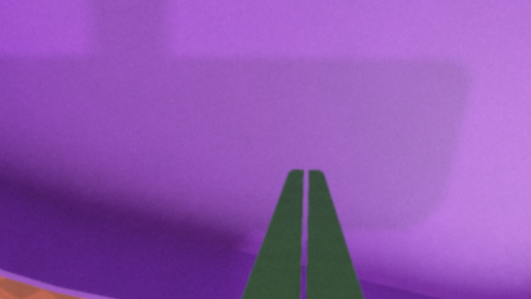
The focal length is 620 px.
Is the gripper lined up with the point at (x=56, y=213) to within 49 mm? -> no
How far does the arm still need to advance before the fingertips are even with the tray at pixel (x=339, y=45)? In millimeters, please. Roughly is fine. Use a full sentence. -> Only counting the approach direction, the tray at pixel (x=339, y=45) is forward of the fingertip plane by 41 mm.
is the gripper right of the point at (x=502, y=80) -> no
